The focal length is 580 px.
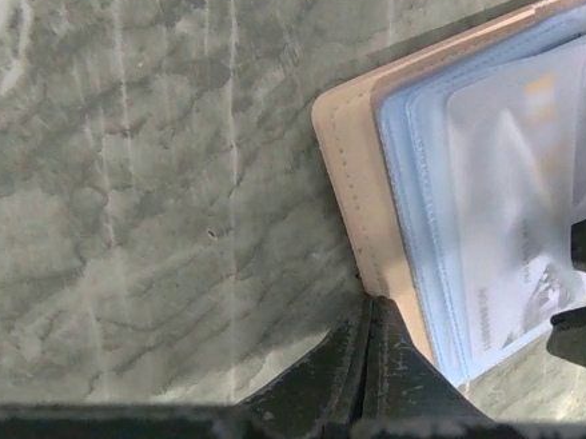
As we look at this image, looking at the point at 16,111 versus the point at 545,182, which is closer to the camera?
the point at 16,111

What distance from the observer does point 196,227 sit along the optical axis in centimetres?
12.6

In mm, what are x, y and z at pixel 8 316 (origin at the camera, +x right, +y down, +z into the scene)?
(-54, 19, 121)

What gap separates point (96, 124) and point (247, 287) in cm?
4.8

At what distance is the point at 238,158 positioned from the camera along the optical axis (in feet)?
0.403

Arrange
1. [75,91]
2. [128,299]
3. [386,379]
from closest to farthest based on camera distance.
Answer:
[386,379], [75,91], [128,299]

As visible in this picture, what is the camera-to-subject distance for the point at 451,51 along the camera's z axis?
124 mm

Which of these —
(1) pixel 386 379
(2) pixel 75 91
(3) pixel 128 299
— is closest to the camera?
(1) pixel 386 379

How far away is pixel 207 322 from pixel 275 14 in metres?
0.069

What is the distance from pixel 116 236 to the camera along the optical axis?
0.121 metres

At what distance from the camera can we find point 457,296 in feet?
0.482

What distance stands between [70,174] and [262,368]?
6.6cm

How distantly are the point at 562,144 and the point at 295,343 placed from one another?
3.36 inches

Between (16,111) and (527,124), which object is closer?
(16,111)

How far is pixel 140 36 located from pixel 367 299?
74mm

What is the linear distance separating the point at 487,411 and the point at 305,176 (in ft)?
0.388

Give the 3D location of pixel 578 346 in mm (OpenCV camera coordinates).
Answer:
(68, 30, 126)

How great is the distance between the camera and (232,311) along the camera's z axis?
0.138 m

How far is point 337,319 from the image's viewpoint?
0.150 metres

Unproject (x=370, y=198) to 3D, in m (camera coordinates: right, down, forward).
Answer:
(0.018, -0.005, 0.130)

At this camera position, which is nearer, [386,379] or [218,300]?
[386,379]

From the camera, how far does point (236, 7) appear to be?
0.110 m

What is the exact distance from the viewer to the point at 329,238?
0.138m
